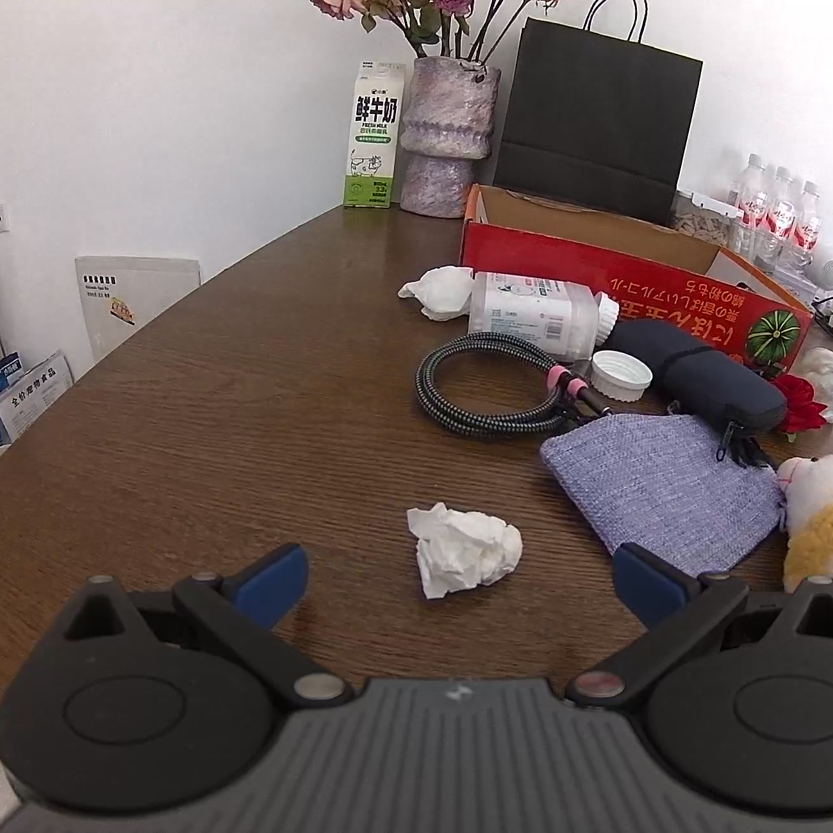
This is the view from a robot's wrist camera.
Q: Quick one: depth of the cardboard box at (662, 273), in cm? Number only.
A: 34
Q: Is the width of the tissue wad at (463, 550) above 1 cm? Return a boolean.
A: True
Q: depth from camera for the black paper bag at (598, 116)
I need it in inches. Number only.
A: 21
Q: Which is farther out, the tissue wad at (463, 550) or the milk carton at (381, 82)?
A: milk carton
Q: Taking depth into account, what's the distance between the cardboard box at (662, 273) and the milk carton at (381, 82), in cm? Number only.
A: 51
